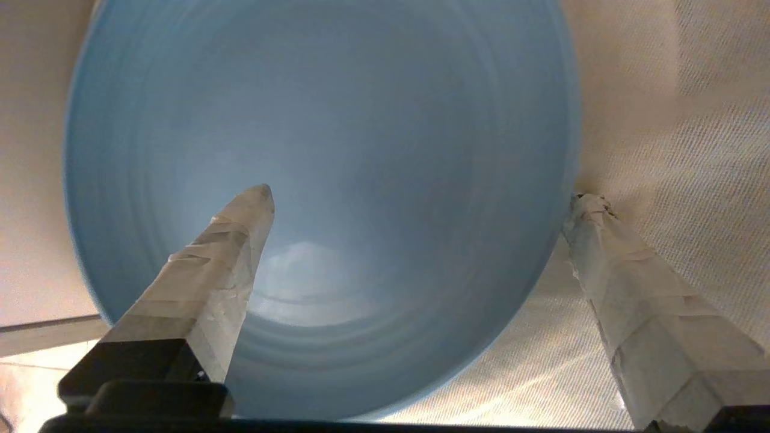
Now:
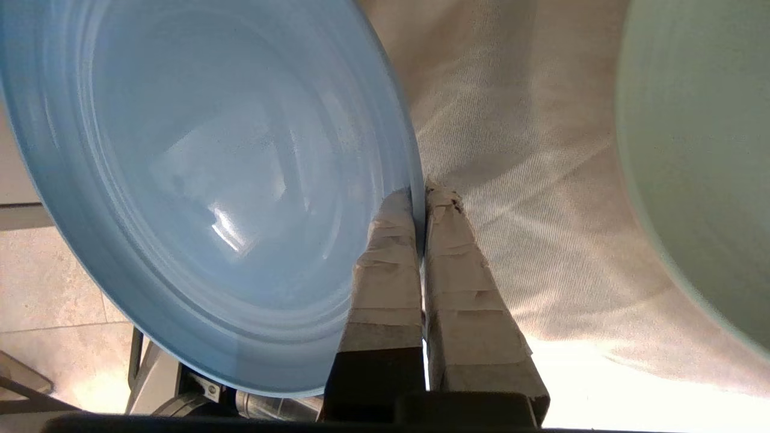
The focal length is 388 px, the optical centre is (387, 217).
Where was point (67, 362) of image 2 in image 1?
[34, 408]
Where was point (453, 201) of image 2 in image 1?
on the gripper
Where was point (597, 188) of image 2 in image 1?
out of view
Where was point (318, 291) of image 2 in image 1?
out of view
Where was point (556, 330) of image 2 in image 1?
out of view
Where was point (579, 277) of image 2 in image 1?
out of view
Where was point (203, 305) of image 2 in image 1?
out of view
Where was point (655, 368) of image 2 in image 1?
out of view
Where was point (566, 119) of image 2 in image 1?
out of view
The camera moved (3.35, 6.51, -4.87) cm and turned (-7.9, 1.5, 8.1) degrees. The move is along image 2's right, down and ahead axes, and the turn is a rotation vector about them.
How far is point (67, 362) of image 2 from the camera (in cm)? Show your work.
Match in image 1: (34, 408)
Lens distortion: small
Corrected for the turn = (34, 408) rotated by (7.9, -1.5, -8.1) degrees = (64, 394)
Shift in y = 394 − 362 = 32 px
Pixels from centre = 394 − 217 = 177 px
Depth = (focal length × move down − pixels from centre × move ahead) ÷ shift = (388 × 6.51 − 177 × (-4.87)) ÷ 32 = (2525.88 − (-861.99)) ÷ 32 = 3387.87 ÷ 32 = 105.9 cm
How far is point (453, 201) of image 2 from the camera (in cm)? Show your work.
Match in image 1: it moves with the camera, so can't triangulate
Depth ≈ 11.6 cm
